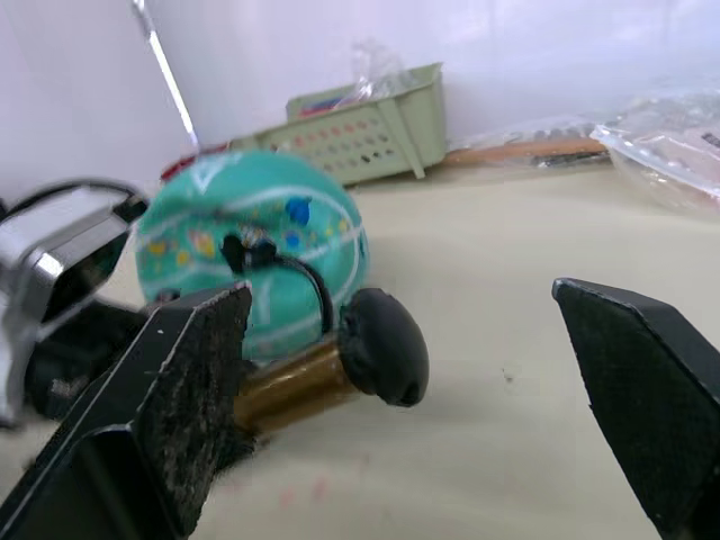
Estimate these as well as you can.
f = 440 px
Query: Verify: the spot at pixel (x=666, y=417) has smaller depth from the camera than the spot at pixel (x=258, y=326). Answer yes or no.
Result: Yes
Query: how far away is the thin black hose @ (x=321, y=291) from the spot at pixel (x=105, y=393)
Result: 240mm
Query: Depth estimate for the spot at pixel (x=59, y=309), please.
Result: 184mm
Query: which of the thin black hose @ (x=321, y=291) and the spot at pixel (x=105, y=393) does the camera see from farther away
Result: The thin black hose @ (x=321, y=291)
Query: Camera distance of the spot at pixel (x=677, y=179)?
Result: 405mm
Query: Which is the closer of the two, the spot at pixel (x=701, y=185) or the spot at pixel (x=606, y=415)?
Result: The spot at pixel (x=606, y=415)
Query: I want to know how far the spot at pixel (x=258, y=326) is from the spot at pixel (x=59, y=309).
Result: 134mm
